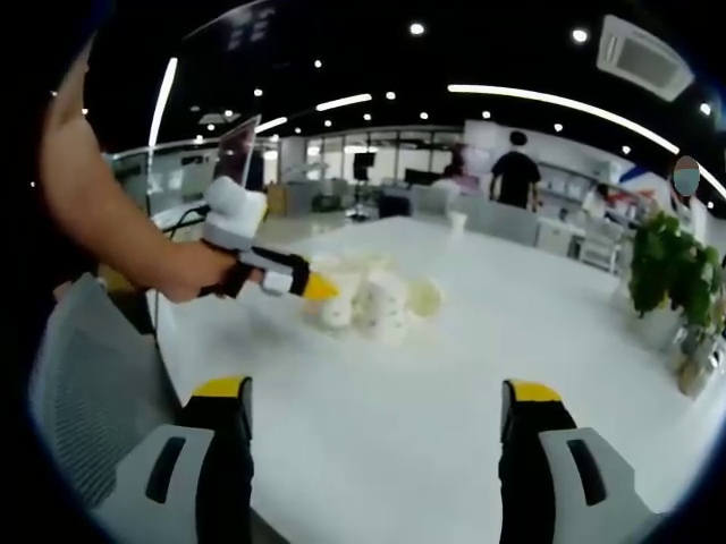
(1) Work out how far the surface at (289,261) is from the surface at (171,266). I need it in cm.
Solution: 15.9 centimeters
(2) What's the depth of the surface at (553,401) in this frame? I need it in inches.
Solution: 2.7 inches
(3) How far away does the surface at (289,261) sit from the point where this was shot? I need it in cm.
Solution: 31.3 centimeters
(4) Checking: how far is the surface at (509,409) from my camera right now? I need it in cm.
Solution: 7.5 centimeters
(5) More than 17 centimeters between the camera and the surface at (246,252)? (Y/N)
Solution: Y
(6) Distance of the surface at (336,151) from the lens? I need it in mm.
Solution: 5634 millimeters
